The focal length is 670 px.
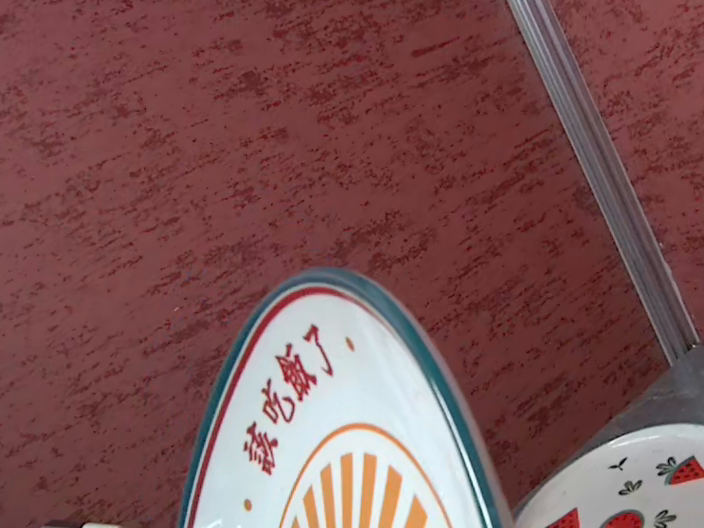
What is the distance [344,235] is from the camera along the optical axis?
722 millimetres

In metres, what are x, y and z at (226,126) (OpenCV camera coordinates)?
(-0.109, -0.123, 0.702)

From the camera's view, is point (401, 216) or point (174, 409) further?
point (401, 216)

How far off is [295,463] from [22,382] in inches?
19.55

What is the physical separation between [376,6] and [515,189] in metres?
0.241

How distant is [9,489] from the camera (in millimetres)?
639

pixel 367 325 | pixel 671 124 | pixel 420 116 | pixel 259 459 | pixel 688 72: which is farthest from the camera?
pixel 420 116

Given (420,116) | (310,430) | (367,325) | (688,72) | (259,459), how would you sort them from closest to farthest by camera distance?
1. (367,325)
2. (310,430)
3. (259,459)
4. (688,72)
5. (420,116)

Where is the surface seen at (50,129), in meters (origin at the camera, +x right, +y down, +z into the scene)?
(-0.241, -0.107, 0.666)

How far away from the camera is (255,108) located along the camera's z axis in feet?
2.329

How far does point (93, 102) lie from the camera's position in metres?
0.677

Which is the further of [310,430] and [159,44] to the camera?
[159,44]

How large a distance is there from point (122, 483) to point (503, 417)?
14.58 inches

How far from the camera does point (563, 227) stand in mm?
787

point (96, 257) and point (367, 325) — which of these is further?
point (96, 257)

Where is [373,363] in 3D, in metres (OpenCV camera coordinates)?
(0.006, 0.022, 0.164)

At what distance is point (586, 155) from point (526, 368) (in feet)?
0.841

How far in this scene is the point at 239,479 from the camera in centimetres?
23.8

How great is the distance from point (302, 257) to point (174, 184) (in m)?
0.128

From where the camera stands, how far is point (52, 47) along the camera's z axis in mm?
672

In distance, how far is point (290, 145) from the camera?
0.715 meters

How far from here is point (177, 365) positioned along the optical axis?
2.215ft

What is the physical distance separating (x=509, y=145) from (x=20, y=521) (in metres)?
0.566
